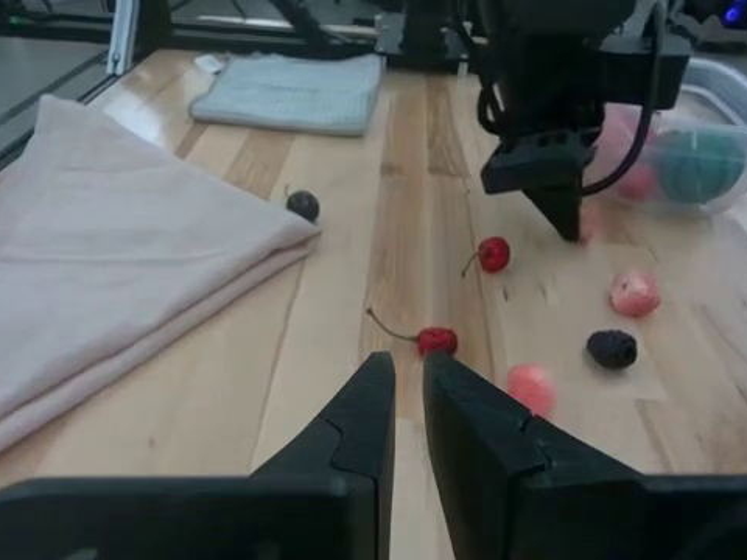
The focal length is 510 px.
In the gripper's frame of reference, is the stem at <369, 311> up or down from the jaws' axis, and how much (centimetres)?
down: 7.1
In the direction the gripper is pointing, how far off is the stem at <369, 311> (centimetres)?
19.1
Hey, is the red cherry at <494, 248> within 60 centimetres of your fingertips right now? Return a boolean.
true
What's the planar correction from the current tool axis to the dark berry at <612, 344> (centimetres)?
right: 13.1, down: 7.6
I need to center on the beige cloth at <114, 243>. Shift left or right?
left
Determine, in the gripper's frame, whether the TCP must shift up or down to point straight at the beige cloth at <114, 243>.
down
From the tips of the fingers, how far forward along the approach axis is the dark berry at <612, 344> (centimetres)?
15.7
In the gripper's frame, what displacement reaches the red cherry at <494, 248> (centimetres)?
right: 8.0, down: 4.4, forward: 23.7
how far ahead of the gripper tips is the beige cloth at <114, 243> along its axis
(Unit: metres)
0.235
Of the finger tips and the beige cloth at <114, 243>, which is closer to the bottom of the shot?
the finger tips
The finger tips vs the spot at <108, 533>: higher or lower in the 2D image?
higher
